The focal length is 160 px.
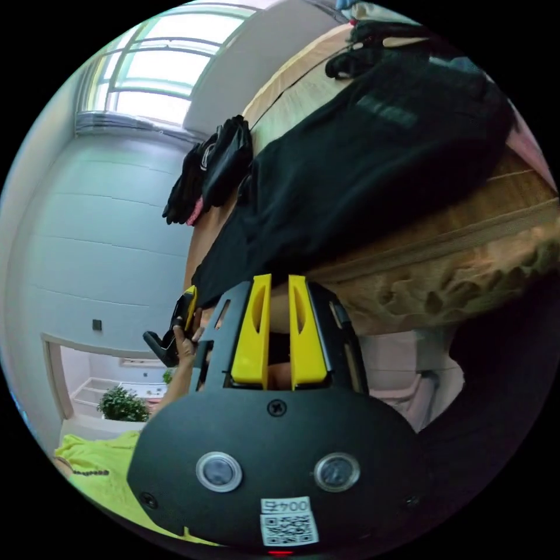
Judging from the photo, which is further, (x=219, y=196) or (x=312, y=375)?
(x=219, y=196)

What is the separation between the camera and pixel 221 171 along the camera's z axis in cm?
42.3

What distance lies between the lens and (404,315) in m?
0.125

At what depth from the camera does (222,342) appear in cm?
7.1

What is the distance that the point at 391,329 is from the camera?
0.147m

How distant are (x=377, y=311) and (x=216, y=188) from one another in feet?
1.829

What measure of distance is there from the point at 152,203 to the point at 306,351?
2080 mm

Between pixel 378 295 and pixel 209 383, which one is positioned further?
pixel 378 295

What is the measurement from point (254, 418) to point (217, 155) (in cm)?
73.0

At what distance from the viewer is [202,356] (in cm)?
6.6

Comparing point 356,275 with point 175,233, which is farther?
point 175,233

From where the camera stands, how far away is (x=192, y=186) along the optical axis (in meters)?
0.715

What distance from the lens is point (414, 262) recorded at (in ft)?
0.317

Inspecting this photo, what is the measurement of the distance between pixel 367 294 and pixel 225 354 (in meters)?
0.129

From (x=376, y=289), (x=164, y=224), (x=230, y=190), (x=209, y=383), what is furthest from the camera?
(x=164, y=224)

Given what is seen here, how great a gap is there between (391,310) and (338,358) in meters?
0.104

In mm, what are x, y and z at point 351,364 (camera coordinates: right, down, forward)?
(32, 37, 63)

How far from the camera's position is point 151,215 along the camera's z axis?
52.85 inches

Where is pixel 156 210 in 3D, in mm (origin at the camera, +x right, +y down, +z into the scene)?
(-1328, -760, 1380)

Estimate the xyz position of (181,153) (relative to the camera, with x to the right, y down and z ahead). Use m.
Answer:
(-1.303, -1.684, 1.546)

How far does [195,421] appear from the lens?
3.7 cm

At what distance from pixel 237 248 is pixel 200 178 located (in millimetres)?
640

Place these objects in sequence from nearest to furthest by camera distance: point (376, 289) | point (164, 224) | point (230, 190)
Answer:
1. point (376, 289)
2. point (230, 190)
3. point (164, 224)
